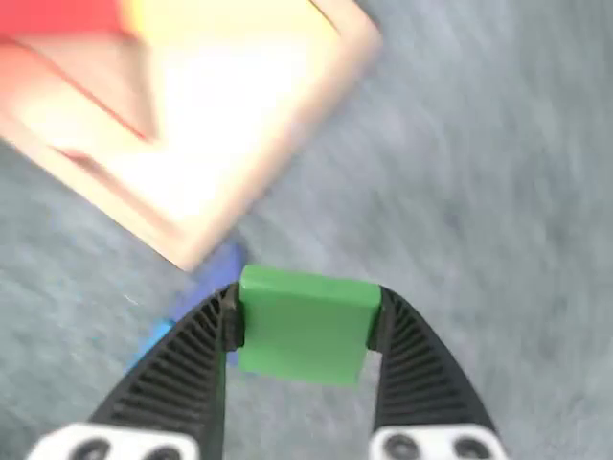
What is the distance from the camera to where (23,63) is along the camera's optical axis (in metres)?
0.156

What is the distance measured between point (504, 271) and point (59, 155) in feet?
0.633

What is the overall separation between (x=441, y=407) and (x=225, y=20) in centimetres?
14.1

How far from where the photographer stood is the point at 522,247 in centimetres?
19.5

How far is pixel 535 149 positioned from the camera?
0.180 meters

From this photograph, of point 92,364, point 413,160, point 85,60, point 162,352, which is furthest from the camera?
point 92,364

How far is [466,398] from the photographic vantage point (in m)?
0.086

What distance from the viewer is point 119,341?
202 millimetres

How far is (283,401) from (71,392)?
0.335ft

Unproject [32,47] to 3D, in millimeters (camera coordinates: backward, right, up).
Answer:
(-155, -96, 63)

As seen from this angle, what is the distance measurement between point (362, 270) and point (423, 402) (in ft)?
0.370

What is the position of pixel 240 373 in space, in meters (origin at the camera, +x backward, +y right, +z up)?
(-0.208, -0.029, -0.071)

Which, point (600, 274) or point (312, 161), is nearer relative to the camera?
point (312, 161)

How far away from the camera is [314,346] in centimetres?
12.2

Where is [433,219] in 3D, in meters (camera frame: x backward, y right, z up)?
(-0.190, 0.058, 0.002)

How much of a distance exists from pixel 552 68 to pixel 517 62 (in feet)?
0.047

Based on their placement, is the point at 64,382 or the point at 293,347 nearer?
the point at 293,347

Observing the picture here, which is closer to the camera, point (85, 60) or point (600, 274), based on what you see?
point (85, 60)

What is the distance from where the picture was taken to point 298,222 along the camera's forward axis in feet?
0.616

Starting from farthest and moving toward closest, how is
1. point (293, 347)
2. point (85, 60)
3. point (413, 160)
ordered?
point (413, 160) → point (85, 60) → point (293, 347)

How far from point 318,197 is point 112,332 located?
4.44 inches

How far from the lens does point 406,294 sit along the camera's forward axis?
0.202 meters

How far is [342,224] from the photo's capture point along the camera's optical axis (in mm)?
189
